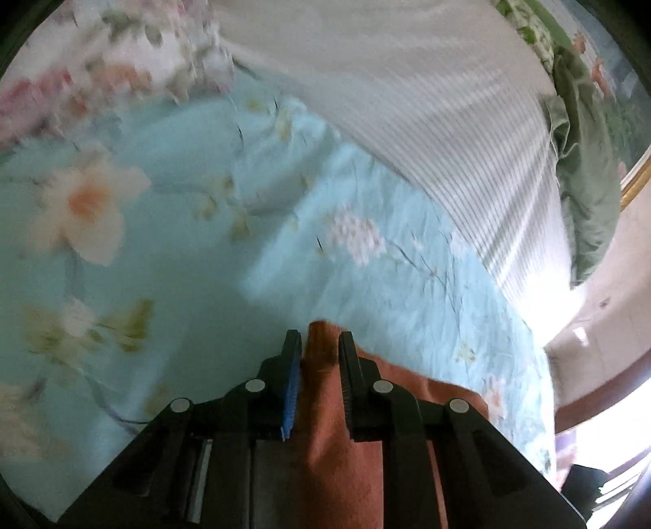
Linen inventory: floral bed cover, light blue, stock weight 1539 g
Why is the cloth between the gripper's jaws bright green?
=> The cloth between the jaws isn't green; it's a rusty orange-brown.
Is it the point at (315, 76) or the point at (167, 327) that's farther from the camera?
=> the point at (315, 76)
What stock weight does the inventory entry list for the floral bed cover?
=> The entry lists a stock weight of 1539 g.
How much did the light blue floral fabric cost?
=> I can't tell what the floral fabric cost, since no price is visible in the photo.
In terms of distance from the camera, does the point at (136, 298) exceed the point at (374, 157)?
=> no
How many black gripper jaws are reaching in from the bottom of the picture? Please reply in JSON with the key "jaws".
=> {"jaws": 2}
